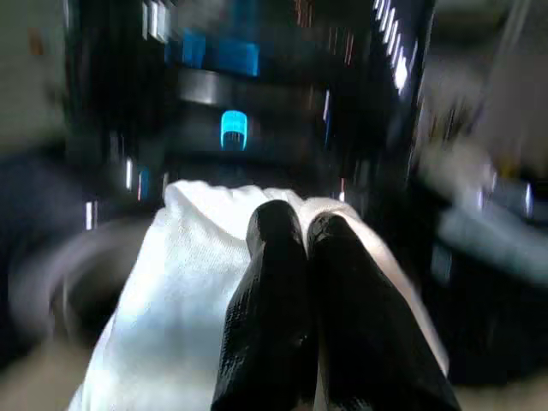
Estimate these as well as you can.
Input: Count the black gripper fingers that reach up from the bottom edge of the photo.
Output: There are two black gripper fingers.
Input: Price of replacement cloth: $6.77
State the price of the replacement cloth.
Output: It is $6.77.
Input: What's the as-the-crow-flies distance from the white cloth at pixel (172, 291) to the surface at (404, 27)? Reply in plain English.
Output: 39.9 centimeters or so.
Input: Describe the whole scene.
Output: A pale cloth fills the lower middle of the view, with the dark fingers of a gripper in front of it. Behind it is a dark, shiny area with streaks of light and a few bright blue patches. Much of the background is smeared by motion blur.
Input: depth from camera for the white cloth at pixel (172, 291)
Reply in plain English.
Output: Close to 10.0 centimeters.
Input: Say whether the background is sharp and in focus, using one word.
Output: No
